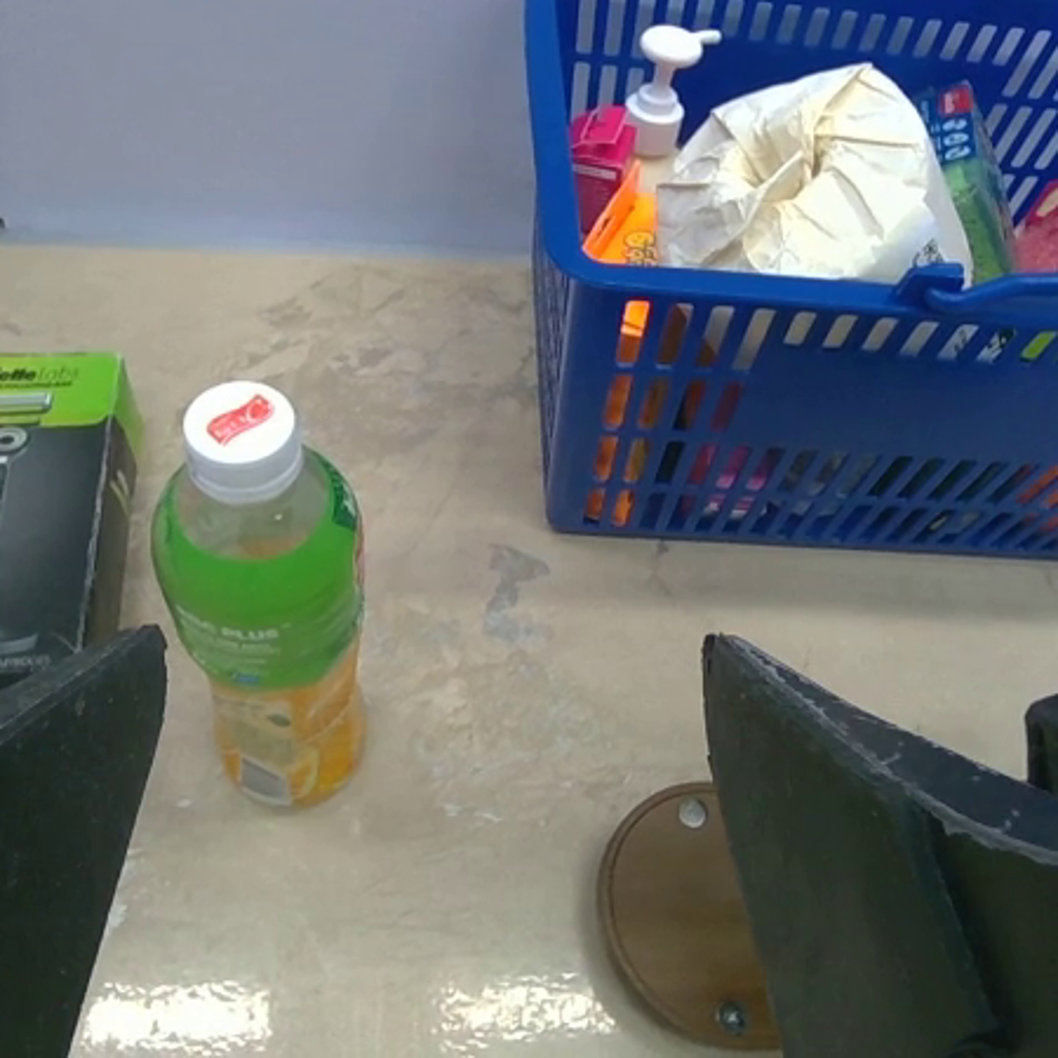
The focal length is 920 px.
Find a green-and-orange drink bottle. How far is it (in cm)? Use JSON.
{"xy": [259, 518], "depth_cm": 24.6}
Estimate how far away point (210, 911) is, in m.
0.368
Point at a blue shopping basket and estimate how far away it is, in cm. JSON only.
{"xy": [777, 410], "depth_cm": 39.6}
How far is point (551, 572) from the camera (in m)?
0.480
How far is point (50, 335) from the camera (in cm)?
54.8
